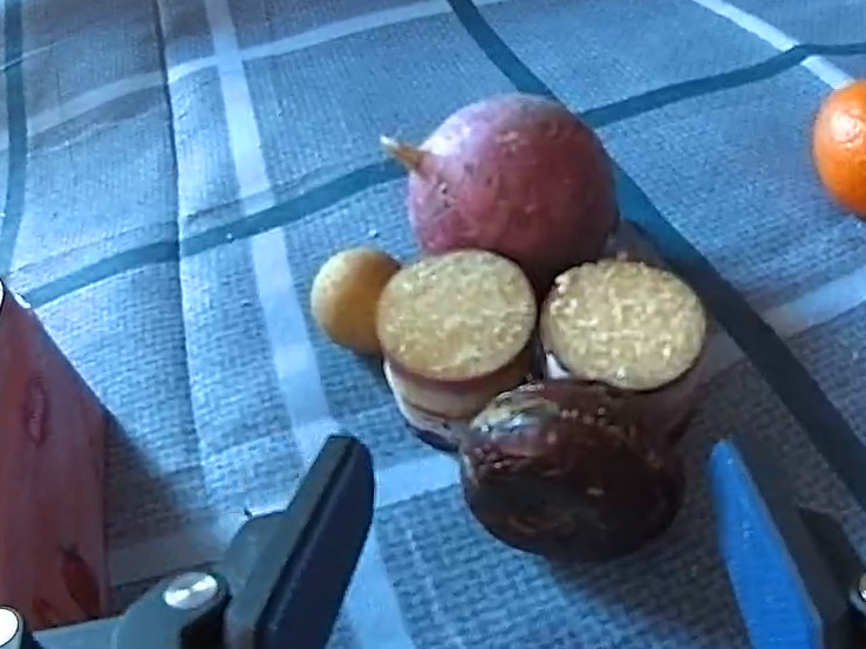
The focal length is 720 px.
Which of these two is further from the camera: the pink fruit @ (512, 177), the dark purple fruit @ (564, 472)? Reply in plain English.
The pink fruit, by depth.

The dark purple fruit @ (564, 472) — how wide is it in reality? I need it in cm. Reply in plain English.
Close to 3.8 cm.

